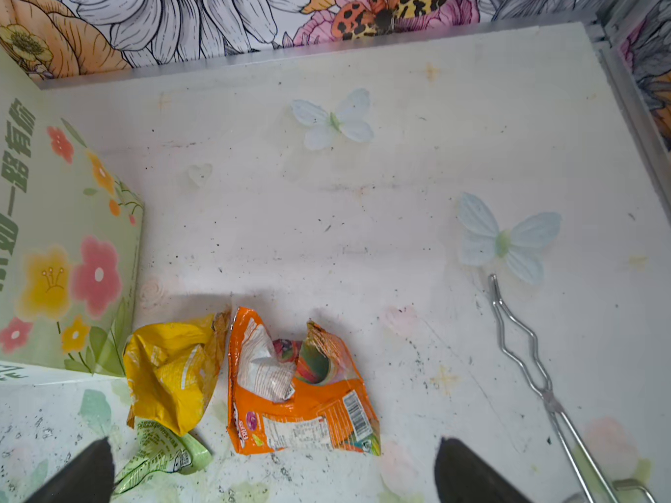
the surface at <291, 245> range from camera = 0.38 metres
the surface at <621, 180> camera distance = 0.44 metres
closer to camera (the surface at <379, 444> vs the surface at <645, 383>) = The surface at <379, 444>
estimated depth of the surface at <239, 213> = 0.39 metres
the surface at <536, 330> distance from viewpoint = 0.37 metres
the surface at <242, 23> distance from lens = 0.47 metres
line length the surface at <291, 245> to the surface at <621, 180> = 0.37 metres
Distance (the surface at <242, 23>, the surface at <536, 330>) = 0.52 metres
